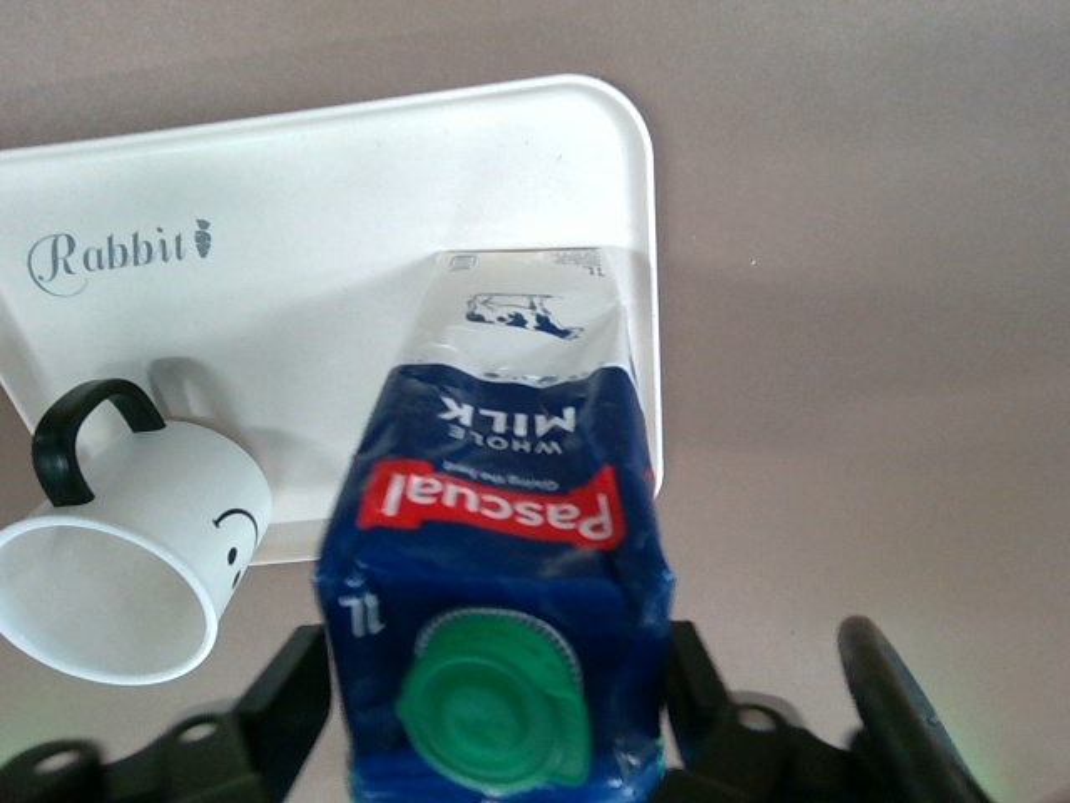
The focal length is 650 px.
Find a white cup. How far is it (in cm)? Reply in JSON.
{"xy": [121, 572], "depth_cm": 30.4}
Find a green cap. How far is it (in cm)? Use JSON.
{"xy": [492, 711], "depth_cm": 11.9}
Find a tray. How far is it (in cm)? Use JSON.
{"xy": [228, 266], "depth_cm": 28.5}
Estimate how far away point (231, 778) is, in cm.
9.0
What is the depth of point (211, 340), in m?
0.301
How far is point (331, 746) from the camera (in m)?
0.452
